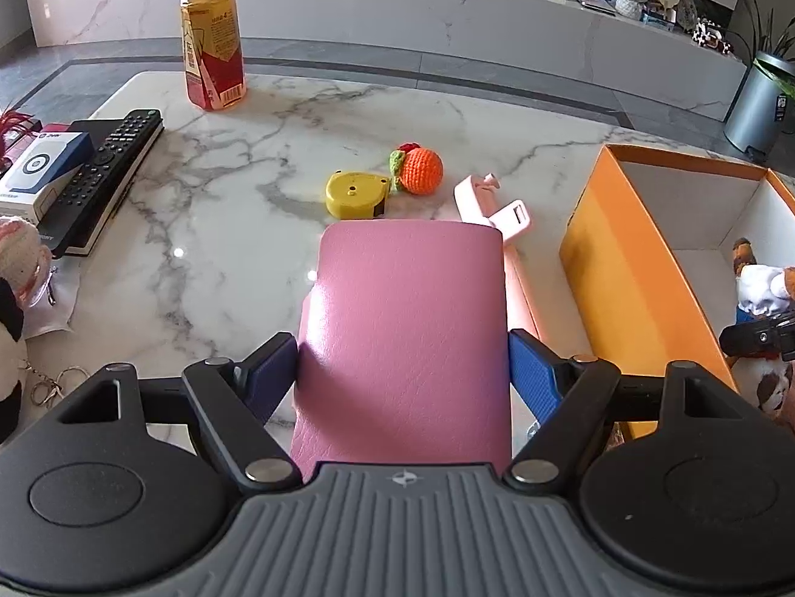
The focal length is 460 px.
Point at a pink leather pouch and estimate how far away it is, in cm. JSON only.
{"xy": [403, 340], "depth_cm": 13.0}
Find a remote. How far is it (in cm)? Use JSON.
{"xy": [99, 176], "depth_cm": 35.5}
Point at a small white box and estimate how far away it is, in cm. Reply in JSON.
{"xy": [38, 170], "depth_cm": 32.8}
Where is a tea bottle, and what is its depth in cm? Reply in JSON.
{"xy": [212, 42], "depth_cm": 43.8}
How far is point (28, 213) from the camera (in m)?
0.30
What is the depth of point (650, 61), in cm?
153.6
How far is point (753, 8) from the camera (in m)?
1.41
